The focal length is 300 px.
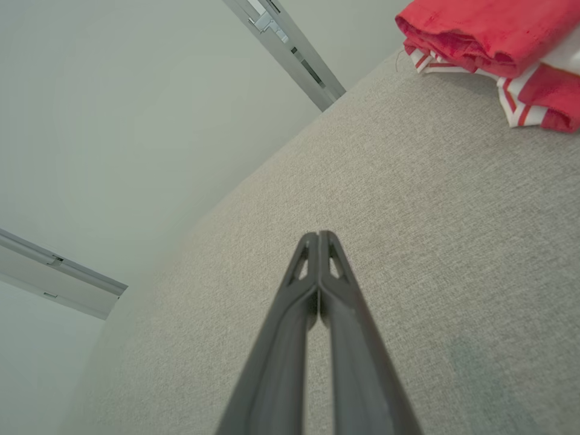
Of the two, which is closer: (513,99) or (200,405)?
(513,99)

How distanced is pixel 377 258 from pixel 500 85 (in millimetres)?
129

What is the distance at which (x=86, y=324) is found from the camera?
1005 millimetres

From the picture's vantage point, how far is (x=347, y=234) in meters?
0.23

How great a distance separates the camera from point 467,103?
0.21 m

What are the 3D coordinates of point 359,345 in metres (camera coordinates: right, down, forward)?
(0.015, 0.027, 0.063)

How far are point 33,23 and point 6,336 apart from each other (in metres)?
0.85

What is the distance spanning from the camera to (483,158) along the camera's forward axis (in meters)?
0.18

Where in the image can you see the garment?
(502, 36)

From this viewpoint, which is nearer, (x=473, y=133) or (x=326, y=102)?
(x=473, y=133)

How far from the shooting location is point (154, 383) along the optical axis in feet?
1.05

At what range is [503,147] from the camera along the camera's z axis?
0.573 feet

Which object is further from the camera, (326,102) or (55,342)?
(55,342)

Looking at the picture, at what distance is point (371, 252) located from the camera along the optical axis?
0.20 meters

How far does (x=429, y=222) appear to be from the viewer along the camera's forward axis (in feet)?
0.60

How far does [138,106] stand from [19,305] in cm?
72.6

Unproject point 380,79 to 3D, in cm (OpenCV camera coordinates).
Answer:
(10.8, -16.5, 34.7)

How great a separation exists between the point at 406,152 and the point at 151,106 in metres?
0.69
